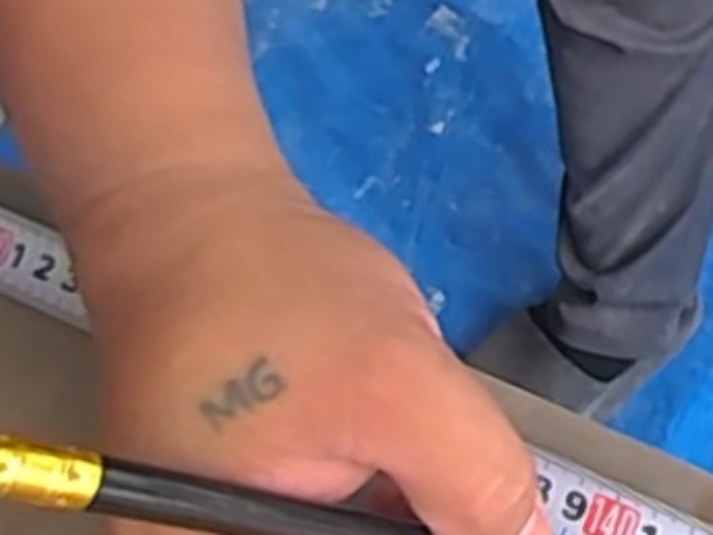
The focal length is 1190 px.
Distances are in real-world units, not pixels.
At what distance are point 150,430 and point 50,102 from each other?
0.073 m

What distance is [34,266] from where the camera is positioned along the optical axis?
0.369 metres

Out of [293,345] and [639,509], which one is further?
[639,509]

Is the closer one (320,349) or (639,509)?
(320,349)

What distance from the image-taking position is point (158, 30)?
0.259m

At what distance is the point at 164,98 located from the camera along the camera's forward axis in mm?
256

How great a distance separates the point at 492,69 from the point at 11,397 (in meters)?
0.839

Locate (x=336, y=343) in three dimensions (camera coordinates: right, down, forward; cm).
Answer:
(-0.3, 1.4, 23.0)

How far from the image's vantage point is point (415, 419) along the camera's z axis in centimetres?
23.0

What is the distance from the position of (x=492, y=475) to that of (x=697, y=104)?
551 mm

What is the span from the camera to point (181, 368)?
23.3 centimetres

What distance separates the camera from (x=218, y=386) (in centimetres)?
23.1

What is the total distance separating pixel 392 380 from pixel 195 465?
0.126ft

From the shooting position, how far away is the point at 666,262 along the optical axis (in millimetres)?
829

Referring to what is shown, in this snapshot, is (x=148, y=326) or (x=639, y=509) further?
(x=639, y=509)

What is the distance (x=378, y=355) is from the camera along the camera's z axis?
0.757ft

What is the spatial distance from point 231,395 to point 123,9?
83mm

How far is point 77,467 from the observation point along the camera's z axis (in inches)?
8.00

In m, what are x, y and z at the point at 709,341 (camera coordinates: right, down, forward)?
(0.290, 0.061, 0.957)

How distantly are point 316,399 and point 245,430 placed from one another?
0.014 metres

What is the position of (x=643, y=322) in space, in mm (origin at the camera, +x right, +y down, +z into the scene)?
(215, 42, 883)
